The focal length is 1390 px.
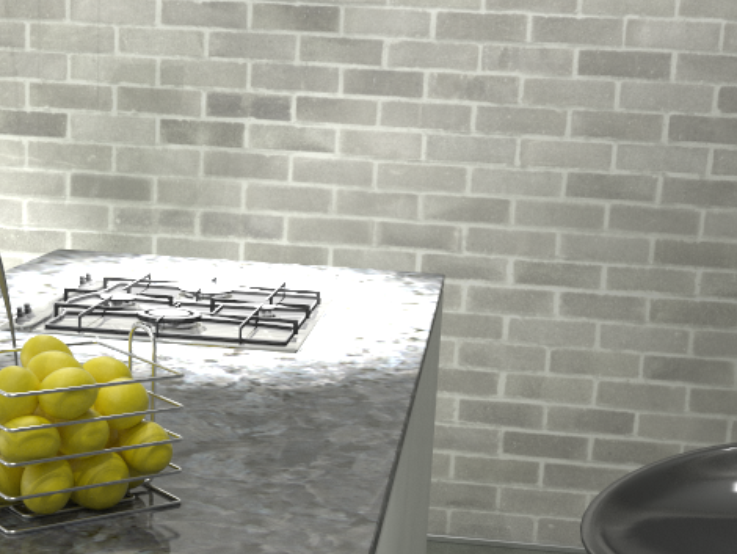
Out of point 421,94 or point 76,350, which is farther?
point 421,94

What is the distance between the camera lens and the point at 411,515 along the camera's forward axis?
7.38 feet

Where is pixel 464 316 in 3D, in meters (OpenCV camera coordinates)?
(0.29, 0.12, 4.18)

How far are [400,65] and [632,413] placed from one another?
124cm

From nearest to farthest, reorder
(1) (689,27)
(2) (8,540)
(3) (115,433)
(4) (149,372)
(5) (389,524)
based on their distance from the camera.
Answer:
(2) (8,540)
(3) (115,433)
(5) (389,524)
(4) (149,372)
(1) (689,27)

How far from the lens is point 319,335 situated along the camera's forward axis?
2375mm

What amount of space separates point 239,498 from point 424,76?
276cm

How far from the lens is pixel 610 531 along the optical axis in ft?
6.37

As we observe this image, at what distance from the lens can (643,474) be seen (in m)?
2.07

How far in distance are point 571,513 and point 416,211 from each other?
3.41 ft

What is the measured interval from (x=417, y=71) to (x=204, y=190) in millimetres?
726

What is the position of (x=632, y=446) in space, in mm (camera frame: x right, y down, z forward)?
(794, 510, 4188)

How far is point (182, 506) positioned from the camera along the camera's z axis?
1431mm

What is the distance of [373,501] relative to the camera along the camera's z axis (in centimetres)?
148

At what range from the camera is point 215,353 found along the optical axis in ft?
7.15

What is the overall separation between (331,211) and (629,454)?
1.16m

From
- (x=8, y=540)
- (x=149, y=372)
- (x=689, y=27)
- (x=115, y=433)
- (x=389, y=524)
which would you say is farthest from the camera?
(x=689, y=27)

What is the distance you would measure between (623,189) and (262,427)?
2.52 m

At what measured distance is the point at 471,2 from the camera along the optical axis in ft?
13.3

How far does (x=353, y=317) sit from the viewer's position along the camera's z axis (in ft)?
8.37

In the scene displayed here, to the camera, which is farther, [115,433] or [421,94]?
[421,94]

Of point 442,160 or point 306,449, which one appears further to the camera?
point 442,160

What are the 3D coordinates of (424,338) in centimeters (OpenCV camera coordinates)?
(10, 11, 240)
